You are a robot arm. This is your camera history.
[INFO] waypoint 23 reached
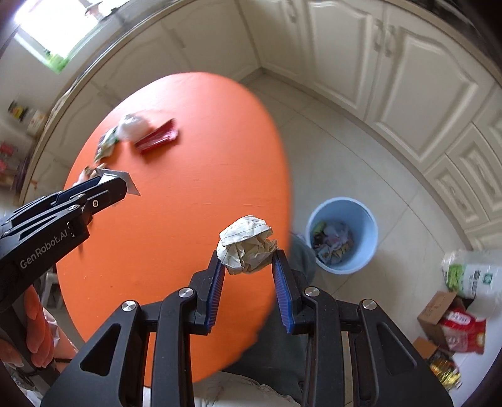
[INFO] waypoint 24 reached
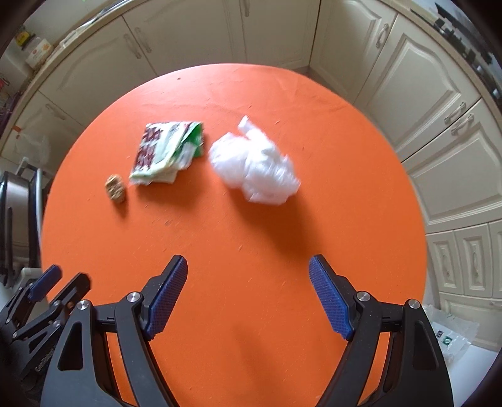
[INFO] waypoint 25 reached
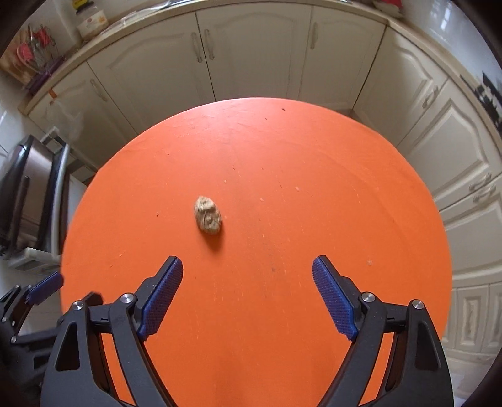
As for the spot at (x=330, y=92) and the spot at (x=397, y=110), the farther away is the spot at (x=330, y=92).
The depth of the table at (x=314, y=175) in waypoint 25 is 19.9 centimetres.
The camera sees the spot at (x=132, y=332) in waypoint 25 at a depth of 5.1 centimetres.
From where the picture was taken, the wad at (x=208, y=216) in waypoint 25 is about 17.2 centimetres away.
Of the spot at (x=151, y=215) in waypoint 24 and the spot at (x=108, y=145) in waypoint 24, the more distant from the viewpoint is the spot at (x=108, y=145) in waypoint 24.
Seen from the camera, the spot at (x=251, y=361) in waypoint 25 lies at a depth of 13.9 centimetres.
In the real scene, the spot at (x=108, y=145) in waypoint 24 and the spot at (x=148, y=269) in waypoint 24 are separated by 17.1 centimetres, point to point.
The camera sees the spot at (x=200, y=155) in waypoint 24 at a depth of 17.8 centimetres.
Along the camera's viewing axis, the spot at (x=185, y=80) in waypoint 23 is 27.0 centimetres out.
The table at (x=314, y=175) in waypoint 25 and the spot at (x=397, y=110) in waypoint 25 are 90.6 centimetres apart.
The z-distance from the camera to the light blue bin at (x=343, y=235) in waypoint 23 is 70.8 centimetres.
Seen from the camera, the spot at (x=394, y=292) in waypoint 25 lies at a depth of 14.7 centimetres.
